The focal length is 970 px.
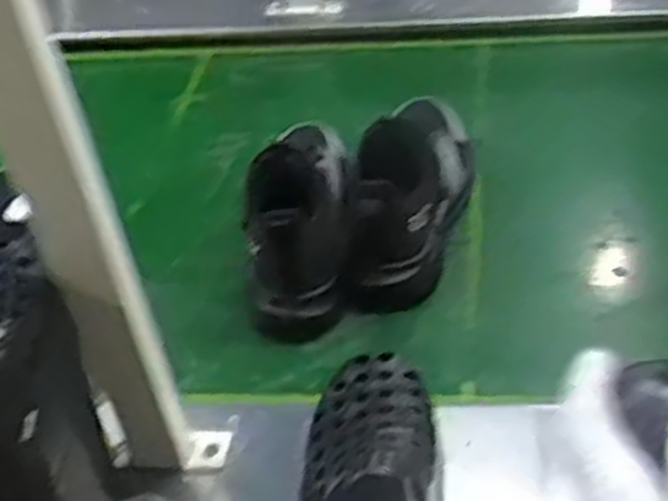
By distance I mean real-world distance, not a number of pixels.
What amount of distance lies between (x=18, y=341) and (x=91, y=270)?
63 mm

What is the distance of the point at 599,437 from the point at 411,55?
796 mm

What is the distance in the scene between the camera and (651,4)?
1.098 metres

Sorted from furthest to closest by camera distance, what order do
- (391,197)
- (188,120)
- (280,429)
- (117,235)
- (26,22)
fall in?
1. (188,120)
2. (391,197)
3. (280,429)
4. (117,235)
5. (26,22)

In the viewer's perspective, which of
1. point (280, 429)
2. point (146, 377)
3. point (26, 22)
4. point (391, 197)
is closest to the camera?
point (26, 22)

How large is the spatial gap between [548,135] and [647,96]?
11.8 centimetres

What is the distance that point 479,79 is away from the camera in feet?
3.564

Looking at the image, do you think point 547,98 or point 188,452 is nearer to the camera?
point 188,452

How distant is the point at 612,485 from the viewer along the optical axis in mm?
352

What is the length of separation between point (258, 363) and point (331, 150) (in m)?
0.228

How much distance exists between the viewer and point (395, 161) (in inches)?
30.20

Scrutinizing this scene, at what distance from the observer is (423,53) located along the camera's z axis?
3.624ft

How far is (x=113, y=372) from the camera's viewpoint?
0.628 metres

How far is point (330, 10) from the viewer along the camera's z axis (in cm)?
115.2

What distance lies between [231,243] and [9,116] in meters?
0.415

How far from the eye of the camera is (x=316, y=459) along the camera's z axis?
56.1 cm

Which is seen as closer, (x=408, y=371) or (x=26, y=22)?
(x=26, y=22)

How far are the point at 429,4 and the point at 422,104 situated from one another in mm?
396

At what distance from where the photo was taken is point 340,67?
113.9 centimetres

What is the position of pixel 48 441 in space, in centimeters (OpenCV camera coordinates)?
(-15.5, 10.4, 54.3)

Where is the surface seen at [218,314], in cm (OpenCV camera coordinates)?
(-9.7, 5.4, 83.2)

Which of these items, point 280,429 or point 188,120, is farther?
point 188,120

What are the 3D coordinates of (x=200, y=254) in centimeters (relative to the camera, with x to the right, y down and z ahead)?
(-12.2, 0.3, 90.0)
